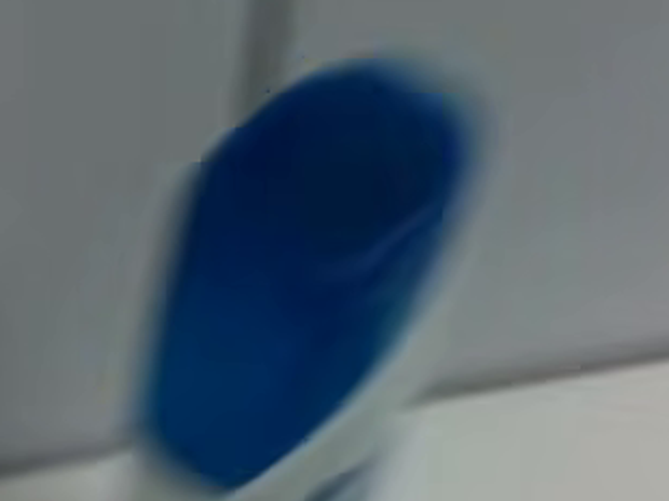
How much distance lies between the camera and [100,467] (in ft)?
1.063

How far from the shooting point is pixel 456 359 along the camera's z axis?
1.173 feet

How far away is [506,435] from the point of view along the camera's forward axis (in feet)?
1.134

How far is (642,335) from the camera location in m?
0.372

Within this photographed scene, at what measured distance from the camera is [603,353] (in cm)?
36.8

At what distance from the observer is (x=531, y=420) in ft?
1.148

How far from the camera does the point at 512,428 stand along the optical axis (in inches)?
13.67

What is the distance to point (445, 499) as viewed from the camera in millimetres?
331
